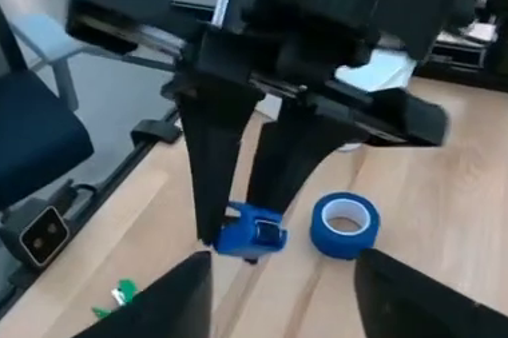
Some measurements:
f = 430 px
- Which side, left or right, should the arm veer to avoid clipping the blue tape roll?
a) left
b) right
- a)
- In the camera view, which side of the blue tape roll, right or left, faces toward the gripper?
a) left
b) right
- a)
